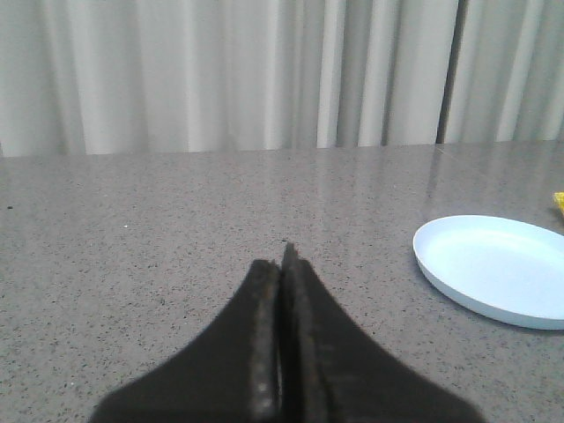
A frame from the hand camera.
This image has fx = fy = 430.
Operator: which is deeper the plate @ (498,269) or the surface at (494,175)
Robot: The surface at (494,175)
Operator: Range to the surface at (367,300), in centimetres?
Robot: 39.5cm
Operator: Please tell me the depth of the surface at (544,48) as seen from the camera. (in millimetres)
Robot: 842mm
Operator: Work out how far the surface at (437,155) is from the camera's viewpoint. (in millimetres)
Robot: 794mm
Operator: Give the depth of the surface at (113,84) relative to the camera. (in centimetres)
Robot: 72.7cm
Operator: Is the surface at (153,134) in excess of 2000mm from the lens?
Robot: No
